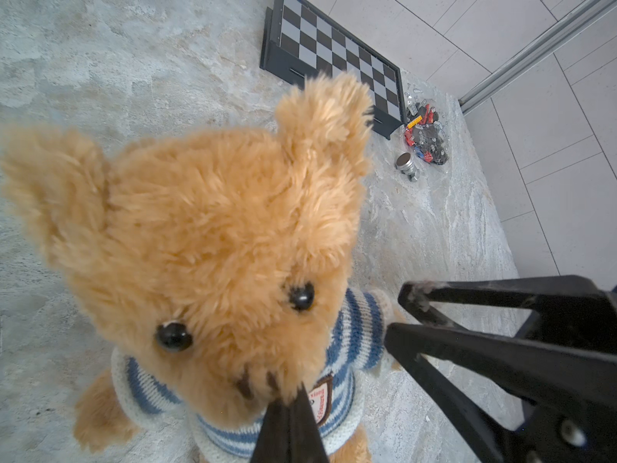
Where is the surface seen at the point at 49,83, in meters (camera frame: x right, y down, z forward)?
(-0.226, -0.121, 0.214)

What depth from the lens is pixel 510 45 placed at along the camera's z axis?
2.101ft

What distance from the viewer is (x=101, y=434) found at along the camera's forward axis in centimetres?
12.2

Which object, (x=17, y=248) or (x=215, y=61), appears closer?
(x=17, y=248)

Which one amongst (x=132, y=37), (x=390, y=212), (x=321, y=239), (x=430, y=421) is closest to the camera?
(x=321, y=239)

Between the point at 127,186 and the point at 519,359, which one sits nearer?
the point at 127,186

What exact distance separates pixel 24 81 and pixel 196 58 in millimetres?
165

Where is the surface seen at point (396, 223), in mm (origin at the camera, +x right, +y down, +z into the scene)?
(135, -9, 415)

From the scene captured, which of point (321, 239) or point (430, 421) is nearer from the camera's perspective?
point (321, 239)

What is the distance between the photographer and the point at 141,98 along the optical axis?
255 millimetres

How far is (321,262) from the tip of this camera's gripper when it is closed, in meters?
0.047

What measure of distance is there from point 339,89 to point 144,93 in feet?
0.835

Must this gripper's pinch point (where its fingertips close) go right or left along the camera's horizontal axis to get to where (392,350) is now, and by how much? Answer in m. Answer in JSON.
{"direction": "right", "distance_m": 0.050}

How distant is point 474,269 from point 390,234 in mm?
216

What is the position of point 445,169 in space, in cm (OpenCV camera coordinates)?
(28.1, -11.7, 56.5)

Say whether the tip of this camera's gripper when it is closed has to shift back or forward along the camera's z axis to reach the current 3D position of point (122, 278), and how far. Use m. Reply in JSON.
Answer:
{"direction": "back", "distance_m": 0.019}

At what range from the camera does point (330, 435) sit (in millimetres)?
146

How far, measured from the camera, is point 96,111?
227 mm

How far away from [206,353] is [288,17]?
42.9cm

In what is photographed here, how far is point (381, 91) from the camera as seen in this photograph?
1.466 feet

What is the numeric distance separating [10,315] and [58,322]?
0.087ft

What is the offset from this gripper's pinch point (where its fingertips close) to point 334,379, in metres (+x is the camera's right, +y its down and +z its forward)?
(0.022, 0.019, 0.046)

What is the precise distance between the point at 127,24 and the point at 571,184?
81.4cm

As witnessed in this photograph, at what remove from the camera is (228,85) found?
1.059 ft

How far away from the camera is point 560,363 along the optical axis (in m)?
0.092

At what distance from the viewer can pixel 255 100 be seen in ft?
1.110

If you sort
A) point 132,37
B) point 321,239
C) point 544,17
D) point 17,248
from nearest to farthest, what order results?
1. point 321,239
2. point 17,248
3. point 132,37
4. point 544,17
